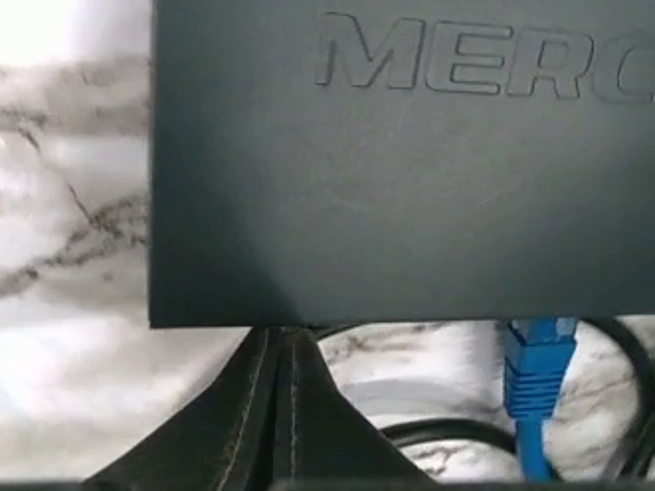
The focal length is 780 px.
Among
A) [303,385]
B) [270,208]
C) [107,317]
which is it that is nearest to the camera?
[303,385]

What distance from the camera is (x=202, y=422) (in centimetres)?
9.5

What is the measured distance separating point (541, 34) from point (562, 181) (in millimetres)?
28

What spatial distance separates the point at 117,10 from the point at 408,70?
0.166ft

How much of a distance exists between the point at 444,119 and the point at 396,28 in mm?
18

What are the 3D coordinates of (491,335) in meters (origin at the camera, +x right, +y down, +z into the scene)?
(0.039, 0.021, 0.184)

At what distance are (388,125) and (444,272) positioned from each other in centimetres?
3.1

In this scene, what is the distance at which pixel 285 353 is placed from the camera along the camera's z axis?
4.88 inches

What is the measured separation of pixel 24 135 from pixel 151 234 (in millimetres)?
33

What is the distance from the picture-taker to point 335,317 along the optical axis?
14.2 centimetres

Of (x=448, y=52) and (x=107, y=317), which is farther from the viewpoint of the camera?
(x=107, y=317)

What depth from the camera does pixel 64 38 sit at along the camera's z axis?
0.130 metres

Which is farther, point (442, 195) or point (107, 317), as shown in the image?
point (107, 317)

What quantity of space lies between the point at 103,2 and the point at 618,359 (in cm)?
14.9

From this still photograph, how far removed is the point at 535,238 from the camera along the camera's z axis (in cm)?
14.3

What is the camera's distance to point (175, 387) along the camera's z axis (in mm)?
171

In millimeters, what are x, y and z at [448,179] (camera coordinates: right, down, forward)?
(21, -11, 133)

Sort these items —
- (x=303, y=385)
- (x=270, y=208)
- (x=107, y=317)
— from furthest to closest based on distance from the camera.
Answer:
(x=107, y=317)
(x=270, y=208)
(x=303, y=385)

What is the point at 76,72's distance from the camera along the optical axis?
134mm

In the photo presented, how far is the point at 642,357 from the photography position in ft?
0.652

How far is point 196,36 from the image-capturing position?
112 millimetres

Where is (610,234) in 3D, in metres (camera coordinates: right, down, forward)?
(0.053, -0.002, 0.147)

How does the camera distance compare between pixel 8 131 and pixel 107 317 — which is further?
pixel 107 317
